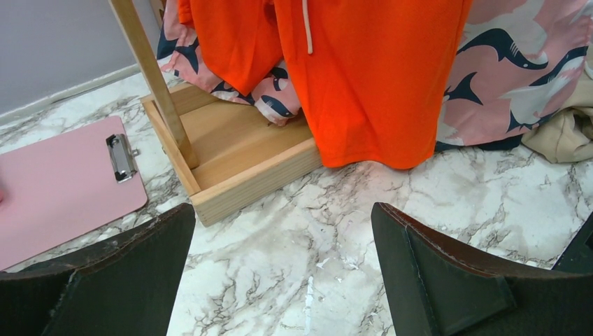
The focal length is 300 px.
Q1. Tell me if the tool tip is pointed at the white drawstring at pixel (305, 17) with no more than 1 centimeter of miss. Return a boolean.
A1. false

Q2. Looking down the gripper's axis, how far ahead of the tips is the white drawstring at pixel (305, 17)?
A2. Still 27.9 centimeters.

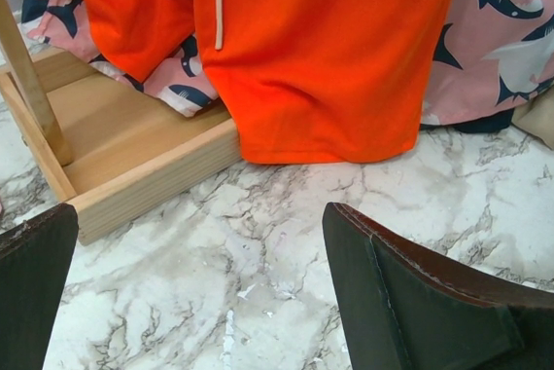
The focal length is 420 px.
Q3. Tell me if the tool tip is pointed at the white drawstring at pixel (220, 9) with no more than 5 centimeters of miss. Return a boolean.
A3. false

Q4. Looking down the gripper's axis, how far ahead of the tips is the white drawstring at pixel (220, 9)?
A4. Still 31.1 centimeters.

